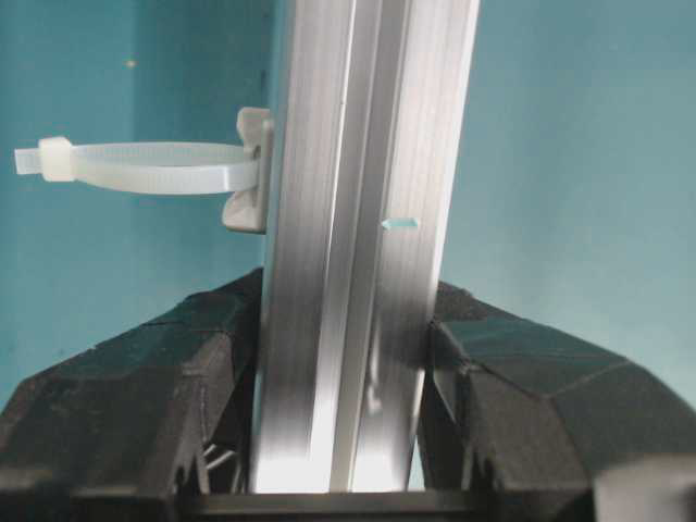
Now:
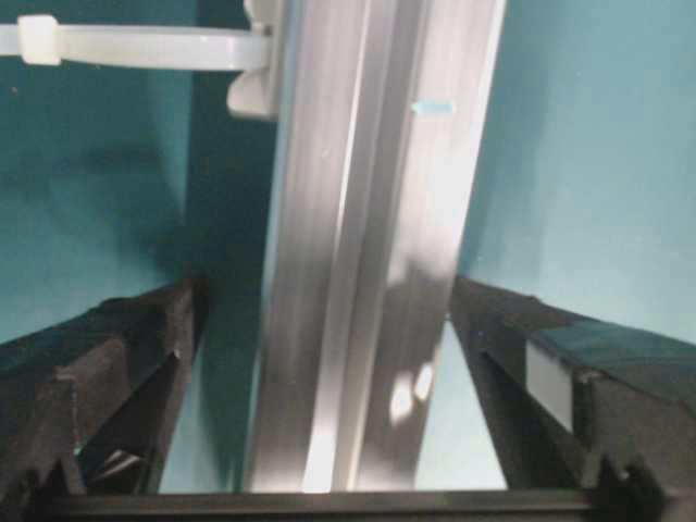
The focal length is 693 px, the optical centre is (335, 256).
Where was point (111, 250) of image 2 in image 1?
[197, 233]
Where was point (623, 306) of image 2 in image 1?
[494, 263]
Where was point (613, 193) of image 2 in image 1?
[483, 197]
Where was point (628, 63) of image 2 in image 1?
[486, 125]
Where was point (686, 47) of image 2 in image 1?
[519, 115]
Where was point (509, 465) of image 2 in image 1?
on the gripper
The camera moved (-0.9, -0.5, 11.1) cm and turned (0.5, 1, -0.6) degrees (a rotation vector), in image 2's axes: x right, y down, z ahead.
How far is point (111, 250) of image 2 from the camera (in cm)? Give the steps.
In image 1: (197, 233)
Lens distortion: small
With the camera's turn undone = (197, 233) rotated by (-0.5, -1, 0.6) degrees = (185, 237)
Shift in x = 185 − 111 = 74 px
Pixels from centre = 185 − 335 = -150 px
Depth = (focal length × move right − pixels from centre × move ahead) ÷ shift = (693 × (-0.9) − (-150) × 11.1) ÷ 74 = (-623.7 − (-1665)) ÷ 74 = 1041.3 ÷ 74 = 14.1 cm
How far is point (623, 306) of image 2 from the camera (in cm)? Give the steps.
In image 1: (494, 263)
Lens distortion: small
With the camera's turn undone = (494, 263) rotated by (-0.5, -1, 0.6) degrees = (481, 271)
Shift in x = 481 − 623 = -142 px
Pixels from centre = 481 − 335 = 146 px
Depth = (focal length × move right − pixels from centre × move ahead) ÷ shift = (693 × (-0.9) − 146 × 11.1) ÷ (-142) = (-623.7 − 1620.6) ÷ (-142) = -2244.3 ÷ (-142) = 15.8 cm
